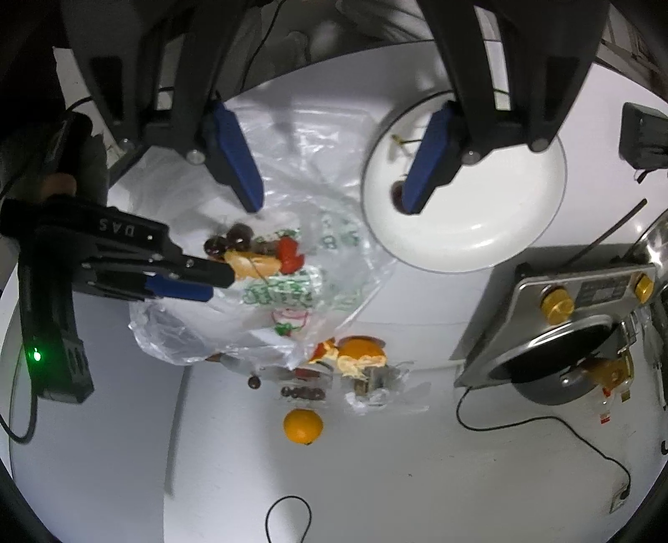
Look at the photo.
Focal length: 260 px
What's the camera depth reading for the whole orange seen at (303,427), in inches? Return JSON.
{"answer_in": 19.9}
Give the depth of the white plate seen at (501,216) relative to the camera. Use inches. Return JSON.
{"answer_in": 8.3}
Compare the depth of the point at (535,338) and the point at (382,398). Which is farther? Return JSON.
{"answer": "point at (382,398)"}
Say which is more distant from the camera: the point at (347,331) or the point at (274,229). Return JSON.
{"answer": "point at (347,331)"}
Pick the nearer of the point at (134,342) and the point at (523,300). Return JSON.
{"answer": "point at (523,300)"}
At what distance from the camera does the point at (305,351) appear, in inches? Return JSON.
{"answer_in": 11.6}
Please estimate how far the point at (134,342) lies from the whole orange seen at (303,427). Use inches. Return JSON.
{"answer_in": 18.2}
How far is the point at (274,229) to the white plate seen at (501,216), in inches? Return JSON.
{"answer_in": 9.3}
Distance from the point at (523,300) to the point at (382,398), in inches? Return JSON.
{"answer_in": 16.6}
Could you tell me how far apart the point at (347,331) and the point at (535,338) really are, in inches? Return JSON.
{"answer_in": 12.6}
